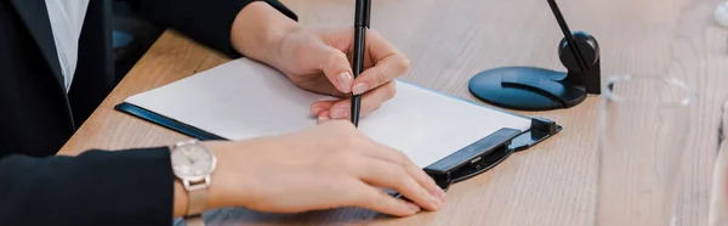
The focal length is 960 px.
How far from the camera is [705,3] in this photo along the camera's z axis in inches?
59.8

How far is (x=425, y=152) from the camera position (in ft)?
3.20

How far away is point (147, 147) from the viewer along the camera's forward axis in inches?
36.9

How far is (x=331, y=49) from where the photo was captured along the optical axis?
43.1 inches

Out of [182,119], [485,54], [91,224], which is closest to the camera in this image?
[91,224]

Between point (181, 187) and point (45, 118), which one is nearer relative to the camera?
point (181, 187)

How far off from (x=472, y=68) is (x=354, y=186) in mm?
433

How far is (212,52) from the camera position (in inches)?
50.6

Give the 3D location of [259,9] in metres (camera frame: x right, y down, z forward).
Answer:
(-0.14, -0.14, 1.27)

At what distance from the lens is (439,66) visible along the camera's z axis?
125 centimetres

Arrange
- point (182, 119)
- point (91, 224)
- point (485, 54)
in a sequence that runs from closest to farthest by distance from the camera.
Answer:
point (91, 224) → point (182, 119) → point (485, 54)

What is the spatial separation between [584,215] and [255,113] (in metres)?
0.38

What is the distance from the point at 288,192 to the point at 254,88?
321 mm

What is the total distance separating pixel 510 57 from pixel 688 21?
0.35m

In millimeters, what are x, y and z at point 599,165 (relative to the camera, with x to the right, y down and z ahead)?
(195, 44, 793)

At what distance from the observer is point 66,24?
1.21 meters

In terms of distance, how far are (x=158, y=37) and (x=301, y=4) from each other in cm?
23

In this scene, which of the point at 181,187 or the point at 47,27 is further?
the point at 47,27

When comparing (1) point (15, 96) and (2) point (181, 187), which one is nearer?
(2) point (181, 187)

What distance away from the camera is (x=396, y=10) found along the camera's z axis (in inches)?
57.2

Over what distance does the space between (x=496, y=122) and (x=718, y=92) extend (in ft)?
1.04

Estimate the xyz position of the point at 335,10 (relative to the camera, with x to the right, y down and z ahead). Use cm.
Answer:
(-4, -15, 145)

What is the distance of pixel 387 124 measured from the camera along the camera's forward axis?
1.05 m
